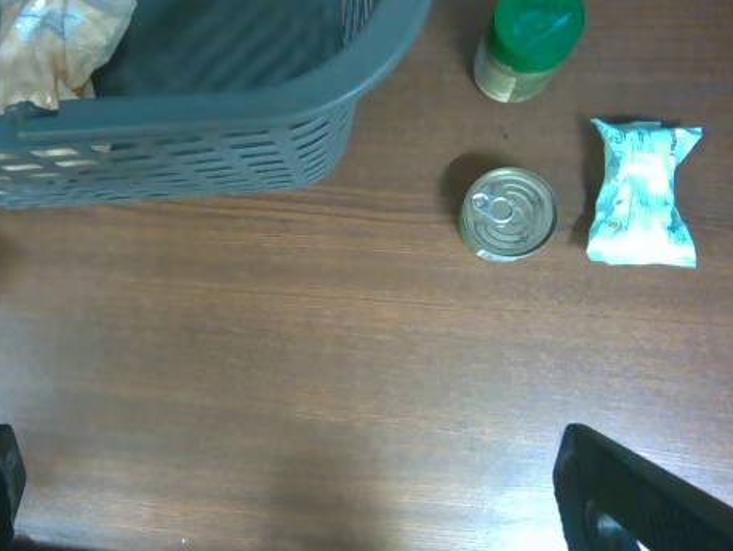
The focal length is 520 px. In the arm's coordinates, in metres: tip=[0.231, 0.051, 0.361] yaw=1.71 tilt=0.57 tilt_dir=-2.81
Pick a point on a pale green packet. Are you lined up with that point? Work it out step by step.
Pale green packet: at (639, 236)
Spot straight below the gripper: (344, 355)
Error right in the image ~ 0.238 m
Error up in the image ~ 0.099 m
Image right, in the arm's axes = (cos(yaw), sin(yaw)) = (cos(1.71), sin(1.71)) = (-0.139, 0.990)
Image up, in the arm's axes = (-sin(yaw), cos(yaw)) = (-0.990, -0.139)
Move = error right * image right + error up * image up = 0.238 * (-0.139, 0.990) + 0.099 * (-0.990, -0.139) = (-0.131, 0.222) m
Target = tip + move = (0.231, 0.051) + (-0.131, 0.222) = (0.100, 0.273) m
Length of the move = sqrt((-0.131)**2 + 0.222**2) = 0.258 m
Lined up (within 0.02 m)? 0.258 >= 0.02, so no
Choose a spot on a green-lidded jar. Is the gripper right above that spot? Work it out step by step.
Green-lidded jar: at (536, 28)
Spot straight below the gripper: (344, 355)
Error right in the image ~ 0.148 m
Error up in the image ~ 0.249 m
Image right, in the arm's axes = (cos(yaw), sin(yaw)) = (cos(1.71), sin(1.71)) = (-0.139, 0.990)
Image up, in the arm's axes = (-sin(yaw), cos(yaw)) = (-0.990, -0.139)
Move = error right * image right + error up * image up = 0.148 * (-0.139, 0.990) + 0.249 * (-0.990, -0.139) = (-0.267, 0.112) m
Target = tip + move = (0.231, 0.051) + (-0.267, 0.112) = (-0.036, 0.163) m
Length of the move = sqrt((-0.267)**2 + 0.112**2) = 0.290 m
Lined up (within 0.02 m)? 0.290 >= 0.02, so no
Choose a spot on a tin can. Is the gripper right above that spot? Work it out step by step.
Tin can: at (508, 215)
Spot straight below the gripper: (344, 355)
Error right in the image ~ 0.137 m
Error up in the image ~ 0.117 m
Image right, in the arm's axes = (cos(yaw), sin(yaw)) = (cos(1.71), sin(1.71)) = (-0.139, 0.990)
Image up, in the arm's axes = (-sin(yaw), cos(yaw)) = (-0.990, -0.139)
Move = error right * image right + error up * image up = 0.137 * (-0.139, 0.990) + 0.117 * (-0.990, -0.139) = (-0.135, 0.119) m
Target = tip + move = (0.231, 0.051) + (-0.135, 0.119) = (0.096, 0.170) m
Length of the move = sqrt((-0.135)**2 + 0.119**2) = 0.180 m
Lined up (within 0.02 m)? 0.180 >= 0.02, so no
